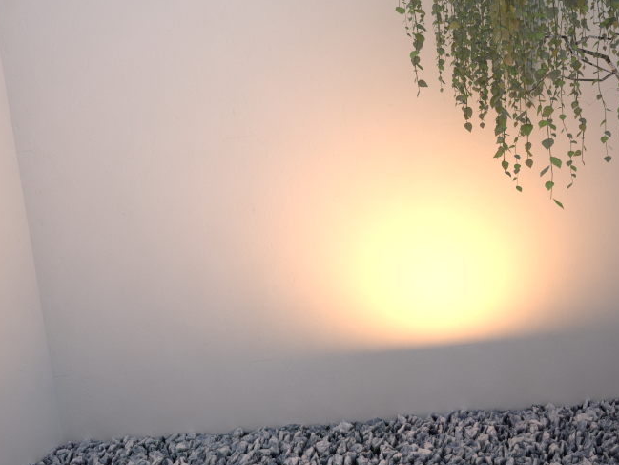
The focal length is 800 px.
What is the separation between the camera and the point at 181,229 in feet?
11.0

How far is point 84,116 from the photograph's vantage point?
337 centimetres

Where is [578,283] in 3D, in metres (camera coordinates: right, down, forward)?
(1.03, 0.20, 3.01)

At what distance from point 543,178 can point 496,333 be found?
0.64 meters

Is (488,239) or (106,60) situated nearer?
(488,239)

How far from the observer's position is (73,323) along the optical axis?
3.51m

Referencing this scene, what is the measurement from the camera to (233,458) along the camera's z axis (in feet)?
10.2

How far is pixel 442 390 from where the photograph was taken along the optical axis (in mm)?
3203

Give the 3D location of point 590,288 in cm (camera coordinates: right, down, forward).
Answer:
(108, 22, 300)

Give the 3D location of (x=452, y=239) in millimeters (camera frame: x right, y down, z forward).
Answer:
(541, 24, 3107)

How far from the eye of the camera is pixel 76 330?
3510 millimetres

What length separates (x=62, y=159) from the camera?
3.42 metres

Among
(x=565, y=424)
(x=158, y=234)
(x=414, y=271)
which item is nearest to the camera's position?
(x=565, y=424)

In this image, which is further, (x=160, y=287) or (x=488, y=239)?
(x=160, y=287)

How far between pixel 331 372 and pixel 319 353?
0.09m

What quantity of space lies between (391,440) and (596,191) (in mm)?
1212

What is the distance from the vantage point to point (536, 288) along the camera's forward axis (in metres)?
3.05

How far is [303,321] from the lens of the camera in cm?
329

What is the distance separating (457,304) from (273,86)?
42.7 inches

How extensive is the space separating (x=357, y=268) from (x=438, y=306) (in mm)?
351

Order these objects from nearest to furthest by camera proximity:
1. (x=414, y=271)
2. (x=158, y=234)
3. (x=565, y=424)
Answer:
(x=565, y=424), (x=414, y=271), (x=158, y=234)

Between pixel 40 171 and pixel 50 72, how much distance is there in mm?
369
